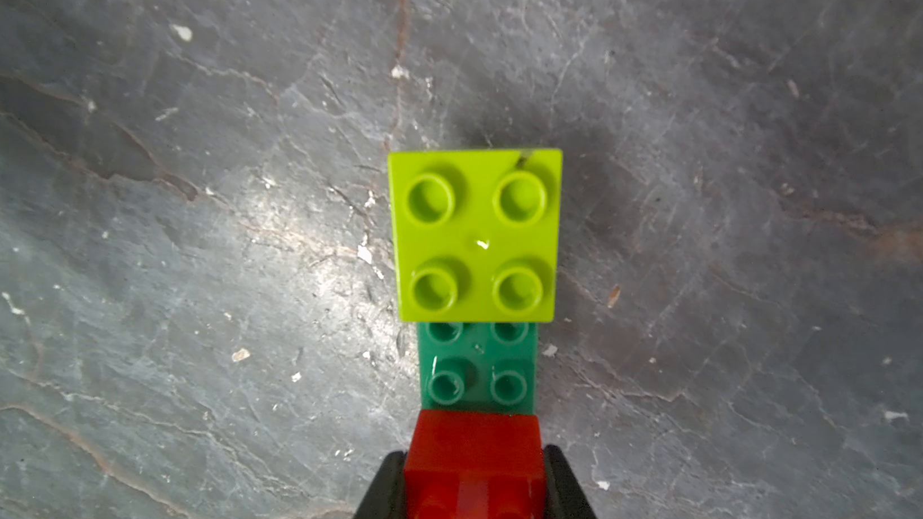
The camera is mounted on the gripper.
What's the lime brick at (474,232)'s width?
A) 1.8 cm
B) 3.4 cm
B

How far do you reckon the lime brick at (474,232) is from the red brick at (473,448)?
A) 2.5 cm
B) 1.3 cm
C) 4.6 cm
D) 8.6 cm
C

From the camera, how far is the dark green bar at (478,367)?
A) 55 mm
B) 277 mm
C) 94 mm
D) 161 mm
C

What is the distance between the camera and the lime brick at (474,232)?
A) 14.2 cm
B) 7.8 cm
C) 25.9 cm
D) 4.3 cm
B

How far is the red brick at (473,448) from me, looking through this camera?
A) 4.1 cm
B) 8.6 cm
B

